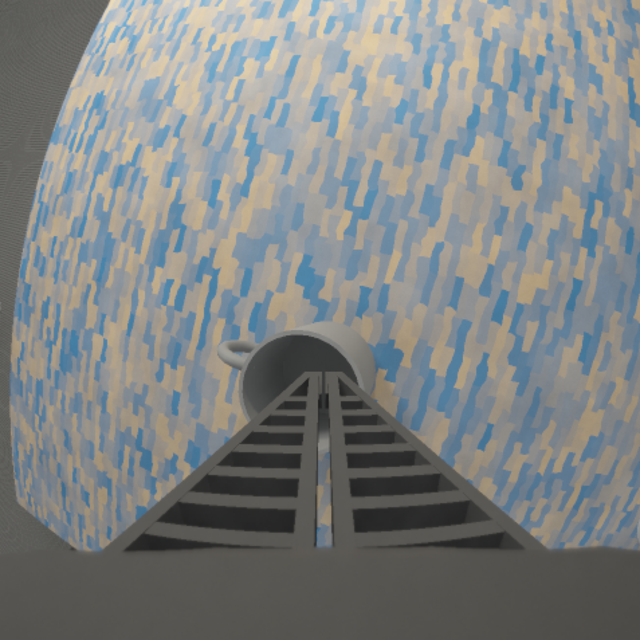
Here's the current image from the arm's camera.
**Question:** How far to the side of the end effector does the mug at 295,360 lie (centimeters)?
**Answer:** 2.4 cm left

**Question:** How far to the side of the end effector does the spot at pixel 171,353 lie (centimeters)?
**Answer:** 15.5 cm left

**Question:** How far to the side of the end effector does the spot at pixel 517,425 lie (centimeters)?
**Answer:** 17.5 cm right

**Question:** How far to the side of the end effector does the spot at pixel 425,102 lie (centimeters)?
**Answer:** 9.5 cm right

